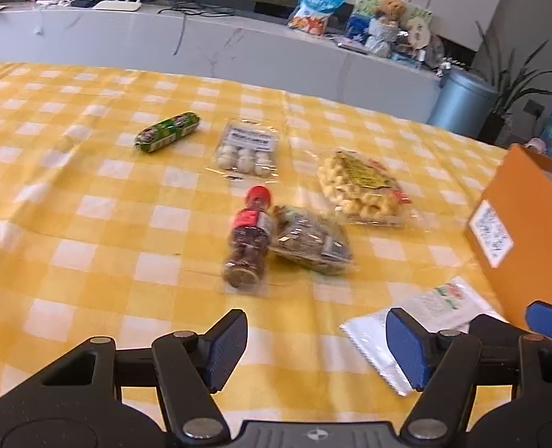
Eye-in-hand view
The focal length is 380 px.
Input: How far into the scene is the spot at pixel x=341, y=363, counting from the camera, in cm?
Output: The spot at pixel x=341, y=363 sits about 22.3 centimeters away.
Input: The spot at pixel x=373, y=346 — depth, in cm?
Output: Approximately 23.4 centimeters.
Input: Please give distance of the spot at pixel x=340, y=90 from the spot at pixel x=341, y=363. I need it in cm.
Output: Approximately 152.0 centimeters.
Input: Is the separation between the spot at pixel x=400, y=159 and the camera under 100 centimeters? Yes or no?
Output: yes
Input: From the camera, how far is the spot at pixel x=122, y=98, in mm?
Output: Approximately 437 millimeters.
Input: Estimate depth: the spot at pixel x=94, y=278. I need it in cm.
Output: I'd say 23.0 centimeters.
